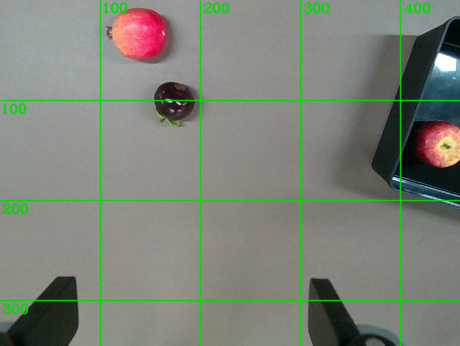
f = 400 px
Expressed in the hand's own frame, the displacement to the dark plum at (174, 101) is 5 centimetres left, 10 centimetres up and 43 centimetres forward.
